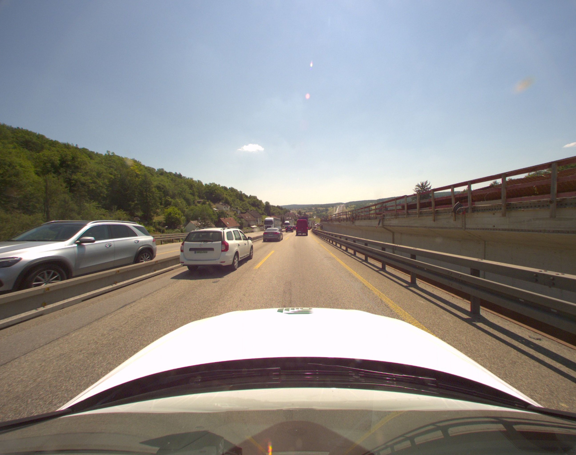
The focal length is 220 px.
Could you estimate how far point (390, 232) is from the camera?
21.9m

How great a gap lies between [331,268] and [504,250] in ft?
29.4

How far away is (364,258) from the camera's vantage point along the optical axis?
10.5m

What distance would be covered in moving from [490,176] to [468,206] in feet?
5.57

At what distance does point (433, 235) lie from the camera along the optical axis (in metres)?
15.0

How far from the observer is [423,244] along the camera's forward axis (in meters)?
16.6

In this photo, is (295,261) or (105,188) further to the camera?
(105,188)

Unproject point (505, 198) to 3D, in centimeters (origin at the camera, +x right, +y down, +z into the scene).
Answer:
(872, -112, 882)

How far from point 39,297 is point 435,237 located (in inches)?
727

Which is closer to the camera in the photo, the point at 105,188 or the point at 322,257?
the point at 322,257

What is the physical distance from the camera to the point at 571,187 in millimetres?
7610

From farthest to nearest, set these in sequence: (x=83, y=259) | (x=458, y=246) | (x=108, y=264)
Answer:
(x=458, y=246)
(x=108, y=264)
(x=83, y=259)

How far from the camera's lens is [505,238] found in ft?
31.5

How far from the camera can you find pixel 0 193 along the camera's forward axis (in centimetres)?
3978

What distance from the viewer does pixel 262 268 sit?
7.89 m

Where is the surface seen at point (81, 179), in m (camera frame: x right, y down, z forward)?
(-64.05, -14.10, 65.37)

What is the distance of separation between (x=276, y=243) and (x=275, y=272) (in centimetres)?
1234

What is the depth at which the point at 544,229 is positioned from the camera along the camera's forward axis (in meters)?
7.65

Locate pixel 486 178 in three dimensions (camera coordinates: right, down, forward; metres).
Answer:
(8.73, -2.13, 9.67)

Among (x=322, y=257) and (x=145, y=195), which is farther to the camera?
(x=145, y=195)

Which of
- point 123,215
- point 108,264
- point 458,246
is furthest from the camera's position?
point 123,215

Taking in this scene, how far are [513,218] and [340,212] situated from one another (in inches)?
1254

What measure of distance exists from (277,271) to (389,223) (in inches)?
619
